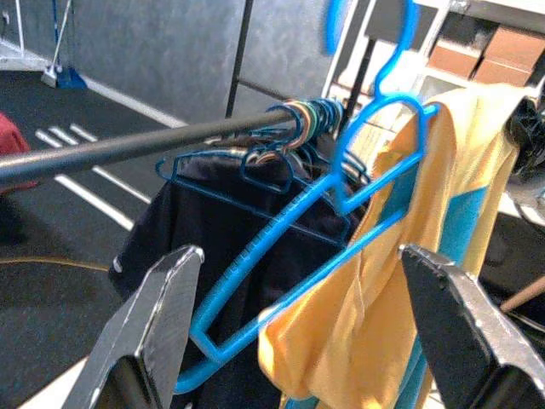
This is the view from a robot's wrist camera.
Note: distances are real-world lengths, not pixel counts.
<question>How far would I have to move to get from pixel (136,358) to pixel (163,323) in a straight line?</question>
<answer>1.2 cm</answer>
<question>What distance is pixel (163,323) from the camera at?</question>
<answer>7.7 cm</answer>
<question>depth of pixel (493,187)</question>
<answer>28.7 cm</answer>
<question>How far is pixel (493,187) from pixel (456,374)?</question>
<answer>26.1 cm</answer>
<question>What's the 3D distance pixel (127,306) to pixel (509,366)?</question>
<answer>7.9 cm</answer>
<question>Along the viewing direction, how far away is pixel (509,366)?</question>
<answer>6.3 cm</answer>
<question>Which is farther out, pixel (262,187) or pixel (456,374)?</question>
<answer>Pixel (262,187)</answer>
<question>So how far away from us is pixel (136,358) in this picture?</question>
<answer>6.5 cm</answer>
